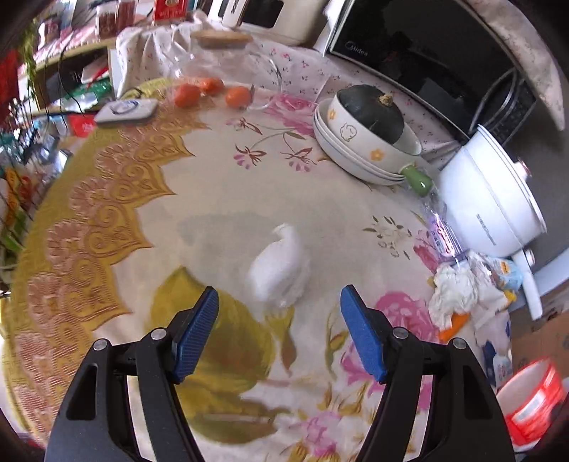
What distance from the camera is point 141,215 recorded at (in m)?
0.17

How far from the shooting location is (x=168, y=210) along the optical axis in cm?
18.7

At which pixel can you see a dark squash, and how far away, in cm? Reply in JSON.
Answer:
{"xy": [370, 114], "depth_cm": 22.3}

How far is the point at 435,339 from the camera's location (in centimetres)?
19.3

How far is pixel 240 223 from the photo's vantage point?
0.20m

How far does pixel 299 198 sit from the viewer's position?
0.24 metres

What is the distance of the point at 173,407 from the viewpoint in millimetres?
41

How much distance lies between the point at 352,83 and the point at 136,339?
1.579ft

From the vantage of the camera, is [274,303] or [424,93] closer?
[274,303]

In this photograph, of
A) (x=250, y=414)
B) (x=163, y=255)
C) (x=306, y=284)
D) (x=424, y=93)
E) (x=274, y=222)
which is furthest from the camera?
(x=424, y=93)

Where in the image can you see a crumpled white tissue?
[281,268]

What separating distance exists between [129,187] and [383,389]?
323 millimetres

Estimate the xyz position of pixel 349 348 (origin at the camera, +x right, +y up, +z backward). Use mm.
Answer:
(62, -101, -169)

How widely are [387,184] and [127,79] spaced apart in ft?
1.89

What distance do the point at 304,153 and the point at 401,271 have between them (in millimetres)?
197

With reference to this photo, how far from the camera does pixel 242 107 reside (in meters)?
0.29

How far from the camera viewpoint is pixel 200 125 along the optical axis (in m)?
0.26

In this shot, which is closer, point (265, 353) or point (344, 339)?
point (265, 353)

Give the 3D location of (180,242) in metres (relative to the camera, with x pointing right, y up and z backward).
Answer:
(-0.085, -0.006, -0.176)
